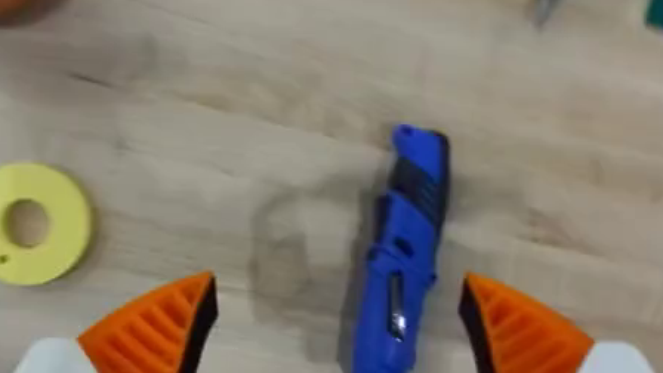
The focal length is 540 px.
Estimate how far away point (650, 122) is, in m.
0.438
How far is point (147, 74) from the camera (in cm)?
40.9
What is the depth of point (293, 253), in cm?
42.4
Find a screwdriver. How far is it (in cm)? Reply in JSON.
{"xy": [403, 261], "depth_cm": 38.8}
